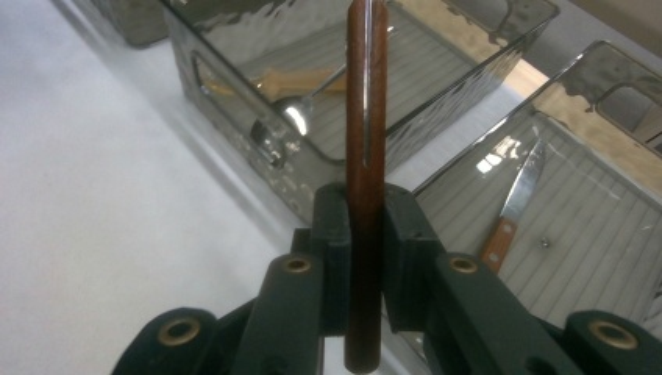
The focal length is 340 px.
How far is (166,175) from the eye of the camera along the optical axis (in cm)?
21.7

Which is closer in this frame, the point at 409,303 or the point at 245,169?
the point at 409,303

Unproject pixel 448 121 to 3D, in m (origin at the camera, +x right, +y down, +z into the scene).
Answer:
(0.092, -0.052, 0.263)

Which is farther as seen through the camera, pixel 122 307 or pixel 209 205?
pixel 209 205

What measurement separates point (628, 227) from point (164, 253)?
1.111 feet

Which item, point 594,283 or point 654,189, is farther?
point 654,189

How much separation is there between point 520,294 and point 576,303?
0.040 metres

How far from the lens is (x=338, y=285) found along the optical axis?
0.068 metres

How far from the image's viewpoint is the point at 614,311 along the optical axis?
0.735ft

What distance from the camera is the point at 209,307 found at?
183 millimetres

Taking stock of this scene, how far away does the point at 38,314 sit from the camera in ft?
0.545

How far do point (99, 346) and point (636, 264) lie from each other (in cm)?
34.9

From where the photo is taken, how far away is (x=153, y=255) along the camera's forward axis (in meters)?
0.191

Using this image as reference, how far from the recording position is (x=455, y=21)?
33.9cm

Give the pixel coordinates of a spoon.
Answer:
[289,116]

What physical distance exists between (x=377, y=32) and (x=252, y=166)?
0.162m

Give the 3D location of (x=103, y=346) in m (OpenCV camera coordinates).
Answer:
(-0.111, 0.077, 0.165)

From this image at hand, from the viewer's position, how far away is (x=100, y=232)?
0.192 metres
